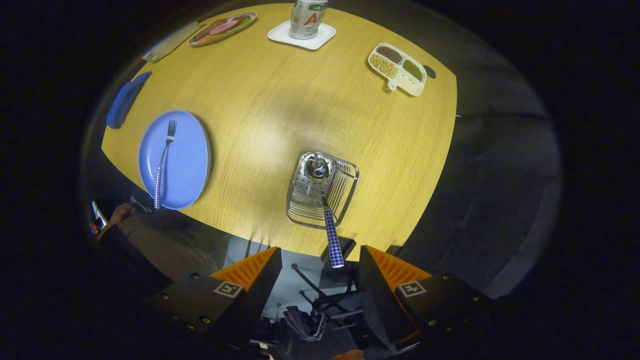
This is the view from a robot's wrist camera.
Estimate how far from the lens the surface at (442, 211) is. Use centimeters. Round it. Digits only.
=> 42
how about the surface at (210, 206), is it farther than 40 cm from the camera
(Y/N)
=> N
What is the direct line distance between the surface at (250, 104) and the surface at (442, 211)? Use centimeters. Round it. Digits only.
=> 59
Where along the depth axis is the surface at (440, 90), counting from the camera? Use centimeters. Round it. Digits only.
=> 29
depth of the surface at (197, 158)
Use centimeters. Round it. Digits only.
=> 23
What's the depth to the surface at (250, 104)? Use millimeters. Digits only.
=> 233
